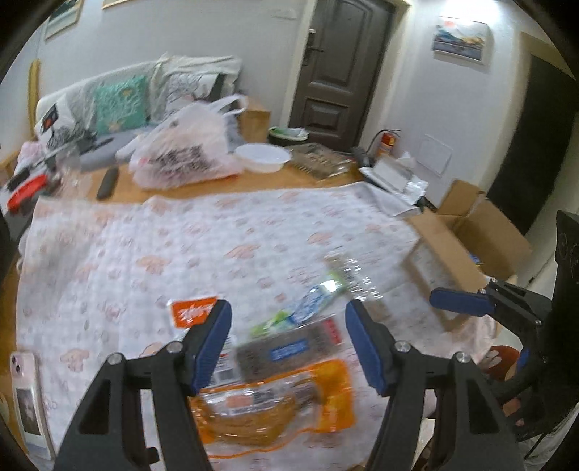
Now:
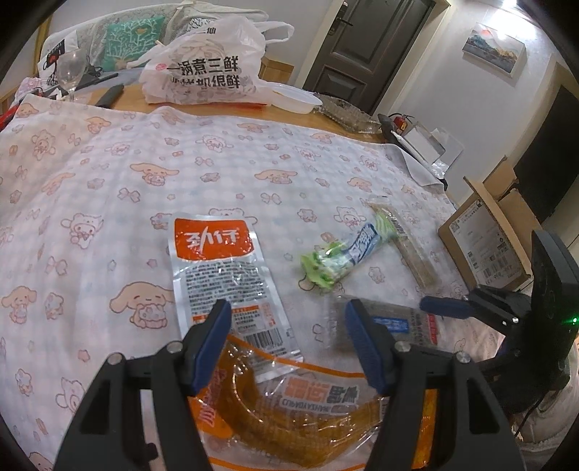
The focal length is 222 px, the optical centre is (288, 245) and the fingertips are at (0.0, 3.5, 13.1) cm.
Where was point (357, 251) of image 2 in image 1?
[301, 315]
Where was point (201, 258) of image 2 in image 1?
[191, 325]
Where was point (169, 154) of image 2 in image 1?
[162, 245]
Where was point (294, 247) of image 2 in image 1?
[252, 311]
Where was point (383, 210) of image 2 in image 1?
[338, 261]
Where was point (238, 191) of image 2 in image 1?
[213, 271]
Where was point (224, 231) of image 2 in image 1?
[204, 306]
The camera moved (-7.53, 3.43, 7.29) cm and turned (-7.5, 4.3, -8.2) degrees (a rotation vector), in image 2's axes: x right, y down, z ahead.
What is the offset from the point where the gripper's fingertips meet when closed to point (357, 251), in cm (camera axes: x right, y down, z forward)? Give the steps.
Same point in image 1: (301, 315)
Lens distortion: small
Without the rotation = (301, 315) rotated by (7.5, -4.3, 8.2) degrees = (276, 284)
Parallax in x = 276 - 357 = -81 px
Pixels from centre = 276 - 288 = -12 px
Depth = (focal length * move right - pixels from centre * move ahead) / parallax = (222 * (-7.53) - (-12) * 7.29) / (-81) = (-1671.66 - (-87.48)) / (-81) = -1584.18 / (-81) = 19.6 cm
Right of the camera ≈ 6.2 cm
Down from the camera ≈ 0.6 cm
Offset = (right, down, depth) - fingertips = (6.2, 0.6, 19.6) - (0.0, 3.5, 13.1) = (6.2, -2.9, 6.5) cm
Is that point where the fingertips would close? no
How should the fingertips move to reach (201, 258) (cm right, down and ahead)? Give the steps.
Same point in image 1: (191, 325)
Lens distortion: too large to triangulate
Depth by eye ≈ 14.3 cm
Right of the camera ≈ -5.9 cm
Down from the camera ≈ 0.9 cm
Offset = (right, down, depth) - fingertips = (-5.9, 0.9, 14.3) - (0.0, 3.5, 13.1) = (-5.9, -2.6, 1.2) cm
Is that point where the fingertips would close? no
